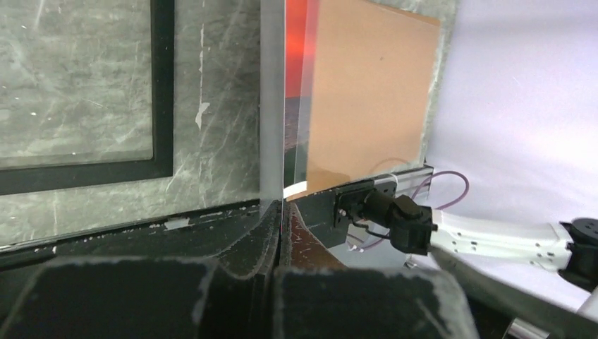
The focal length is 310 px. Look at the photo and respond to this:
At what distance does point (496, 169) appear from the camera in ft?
2.318

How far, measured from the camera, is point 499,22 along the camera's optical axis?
668 millimetres

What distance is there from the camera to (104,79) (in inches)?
11.17

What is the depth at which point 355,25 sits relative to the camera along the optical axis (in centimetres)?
47.4

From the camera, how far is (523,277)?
2.135ft

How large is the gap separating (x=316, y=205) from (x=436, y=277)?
50.5cm

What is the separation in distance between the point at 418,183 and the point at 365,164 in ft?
0.853

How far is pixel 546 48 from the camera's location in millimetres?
615

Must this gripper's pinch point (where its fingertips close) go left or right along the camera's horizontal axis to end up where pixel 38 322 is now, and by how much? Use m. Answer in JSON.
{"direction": "left", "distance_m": 0.020}

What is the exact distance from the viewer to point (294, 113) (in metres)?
0.444

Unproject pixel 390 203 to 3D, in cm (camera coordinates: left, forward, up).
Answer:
(-17.4, 57.4, -5.9)

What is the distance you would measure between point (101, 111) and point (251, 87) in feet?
0.558

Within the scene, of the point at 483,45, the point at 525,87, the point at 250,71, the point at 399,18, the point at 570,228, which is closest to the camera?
the point at 250,71

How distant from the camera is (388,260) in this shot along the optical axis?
78.6cm

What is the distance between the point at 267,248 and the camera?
0.287 feet

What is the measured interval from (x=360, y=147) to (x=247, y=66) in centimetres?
28.1

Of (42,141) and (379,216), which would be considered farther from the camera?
(379,216)

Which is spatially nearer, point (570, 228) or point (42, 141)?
point (42, 141)

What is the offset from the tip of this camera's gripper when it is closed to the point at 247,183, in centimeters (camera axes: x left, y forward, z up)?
(6.4, 27.7, 0.1)

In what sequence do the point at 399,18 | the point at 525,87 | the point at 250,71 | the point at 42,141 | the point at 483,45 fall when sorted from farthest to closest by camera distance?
the point at 483,45, the point at 525,87, the point at 399,18, the point at 250,71, the point at 42,141

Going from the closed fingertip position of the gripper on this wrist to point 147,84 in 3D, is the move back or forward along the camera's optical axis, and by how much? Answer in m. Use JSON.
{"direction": "forward", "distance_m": 0.158}

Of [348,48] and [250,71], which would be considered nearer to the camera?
[250,71]

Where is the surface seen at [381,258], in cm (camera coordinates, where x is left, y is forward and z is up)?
(-20.9, 75.8, -21.8)

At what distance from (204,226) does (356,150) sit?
0.305m

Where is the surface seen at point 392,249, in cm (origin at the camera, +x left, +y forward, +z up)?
(-24.3, 78.4, -20.1)

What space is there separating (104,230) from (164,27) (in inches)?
8.62

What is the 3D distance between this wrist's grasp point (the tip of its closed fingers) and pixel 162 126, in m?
0.225
